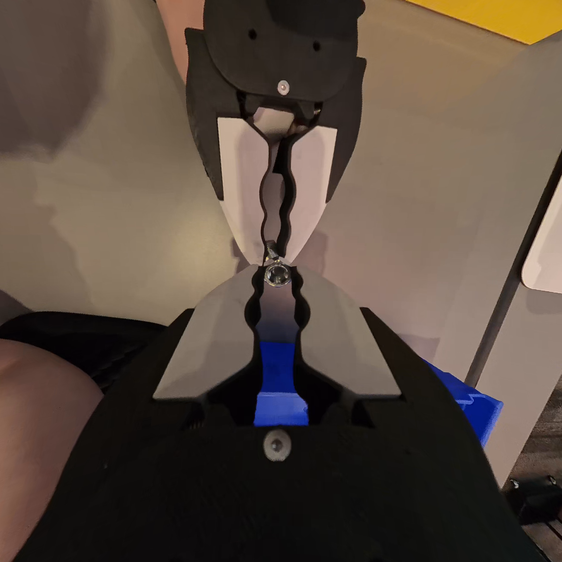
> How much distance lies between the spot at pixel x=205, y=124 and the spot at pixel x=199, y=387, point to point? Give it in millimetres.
~121 mm.
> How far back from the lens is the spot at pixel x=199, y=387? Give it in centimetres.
~6.6 cm.
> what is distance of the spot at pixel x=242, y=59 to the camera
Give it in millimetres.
~108 mm.
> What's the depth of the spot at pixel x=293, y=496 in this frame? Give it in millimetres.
~43 mm.
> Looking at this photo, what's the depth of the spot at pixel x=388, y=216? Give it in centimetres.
~26.3 cm.
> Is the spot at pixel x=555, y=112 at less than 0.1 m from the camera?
No.
